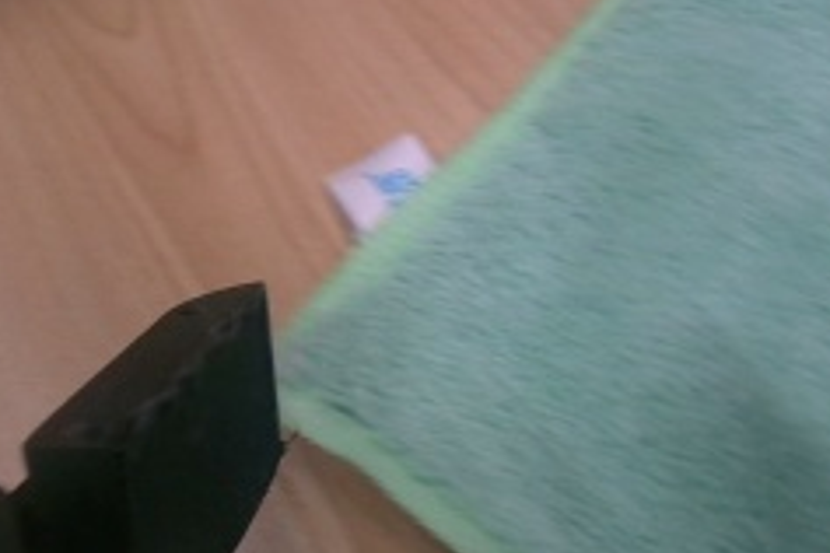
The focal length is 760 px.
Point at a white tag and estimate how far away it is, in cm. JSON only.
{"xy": [383, 180], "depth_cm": 15.3}
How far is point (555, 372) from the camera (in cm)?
13.3
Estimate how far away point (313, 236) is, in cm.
15.0
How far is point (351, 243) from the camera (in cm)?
14.8
